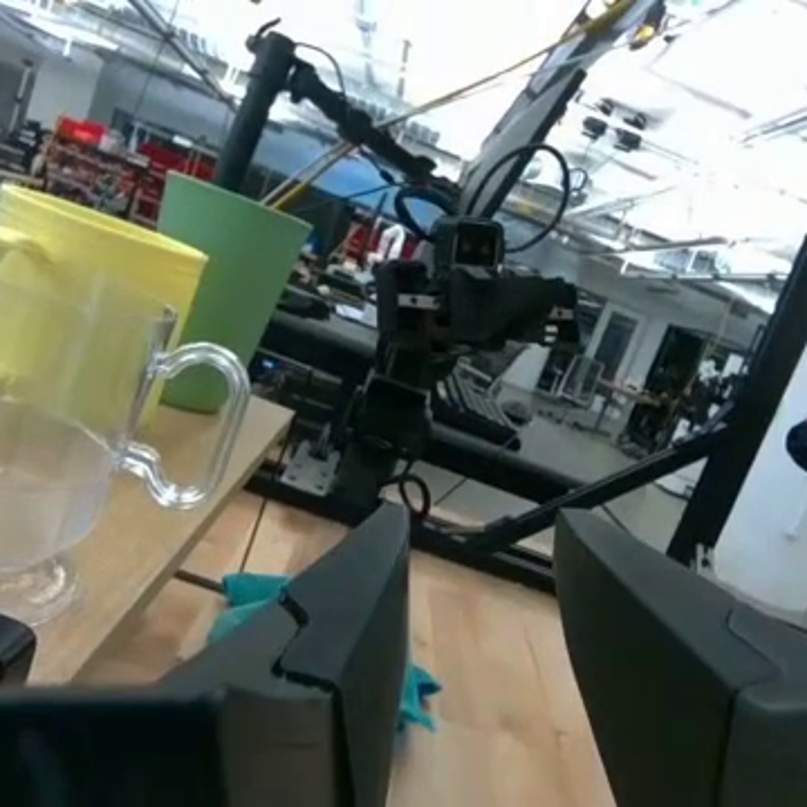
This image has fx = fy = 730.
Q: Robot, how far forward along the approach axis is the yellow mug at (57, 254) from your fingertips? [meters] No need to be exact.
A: 0.18 meters
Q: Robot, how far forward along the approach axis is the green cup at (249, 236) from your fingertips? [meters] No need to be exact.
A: 0.33 meters
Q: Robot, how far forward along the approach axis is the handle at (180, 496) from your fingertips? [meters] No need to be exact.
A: 0.09 meters
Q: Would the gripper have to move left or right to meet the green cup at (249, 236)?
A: left
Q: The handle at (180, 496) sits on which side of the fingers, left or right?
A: left
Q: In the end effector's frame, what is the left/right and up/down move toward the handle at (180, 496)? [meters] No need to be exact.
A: left: 0.08 meters / down: 0.04 meters
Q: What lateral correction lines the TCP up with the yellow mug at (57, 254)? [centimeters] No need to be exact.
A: left: 15 centimeters
